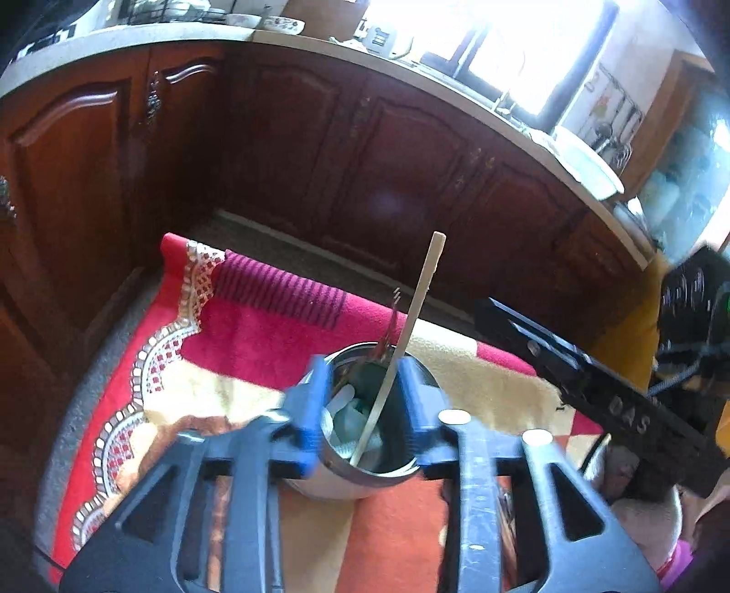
<question>how far the surface at (x=356, y=157) from the surface at (x=550, y=219)
Reply in plain English.</question>
<answer>From the surface at (x=356, y=157) to the surface at (x=550, y=219) it is 679mm.</answer>
<question>i need the depth for the surface at (x=550, y=219)
Reply in plain English.</question>
<answer>From the look of it, the surface at (x=550, y=219) is 775mm from the camera.</answer>
<question>Which is closer to where the photo was taken from, the surface at (x=263, y=246) or the surface at (x=499, y=197)? Reply in plain English.</question>
<answer>Between the surface at (x=263, y=246) and the surface at (x=499, y=197), the one more in the foreground is the surface at (x=499, y=197).</answer>
<question>I need the actual distance from the surface at (x=439, y=149) to the surface at (x=204, y=400), not the on-screen one. Reply in plain English.</question>
<answer>As the crow flies, the surface at (x=439, y=149) to the surface at (x=204, y=400) is 824mm.</answer>
<question>What is the depth separation between the surface at (x=509, y=421) and the surface at (x=356, y=157), the farther of the two? Reply in plain English.</question>
<answer>Compared with the surface at (x=509, y=421), the surface at (x=356, y=157) is farther from the lens by 489mm.</answer>
<question>From the camera, how far is the surface at (x=204, y=400)? Reply in plain English.</question>
<answer>The camera is separated from the surface at (x=204, y=400) by 213mm.</answer>
